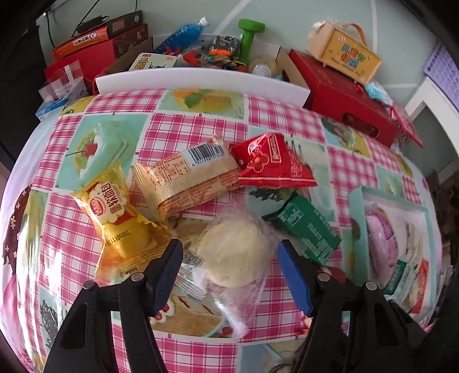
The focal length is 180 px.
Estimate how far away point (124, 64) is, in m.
0.266
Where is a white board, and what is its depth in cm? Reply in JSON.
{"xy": [200, 77], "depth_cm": 22.8}
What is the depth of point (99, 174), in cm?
11.9
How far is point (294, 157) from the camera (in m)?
0.148
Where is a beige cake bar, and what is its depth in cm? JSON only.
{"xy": [186, 178], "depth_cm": 13.5}
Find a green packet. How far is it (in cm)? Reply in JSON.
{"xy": [303, 226], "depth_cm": 14.9}
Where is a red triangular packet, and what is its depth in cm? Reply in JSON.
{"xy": [272, 163], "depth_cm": 14.1}
